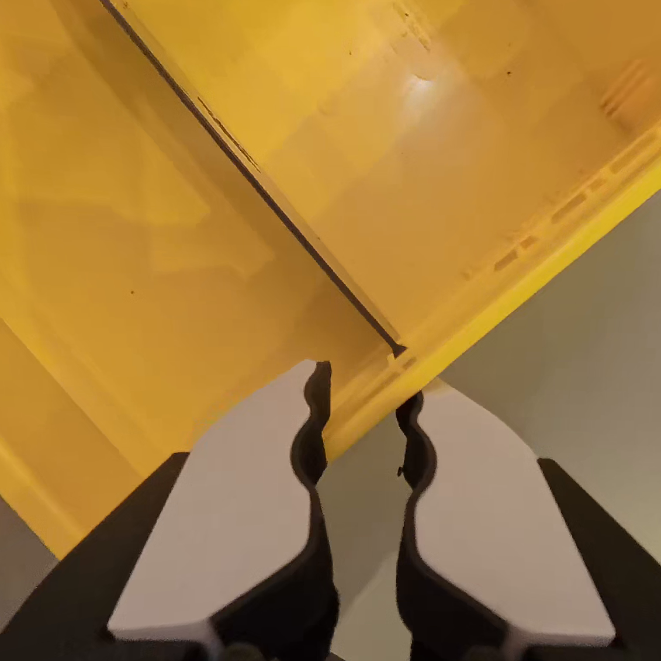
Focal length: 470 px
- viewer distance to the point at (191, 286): 22.1 centimetres
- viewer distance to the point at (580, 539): 6.9 centimetres
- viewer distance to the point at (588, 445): 19.7 centimetres
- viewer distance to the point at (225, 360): 21.7 centimetres
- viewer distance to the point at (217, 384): 21.7 centimetres
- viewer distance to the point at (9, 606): 28.5 centimetres
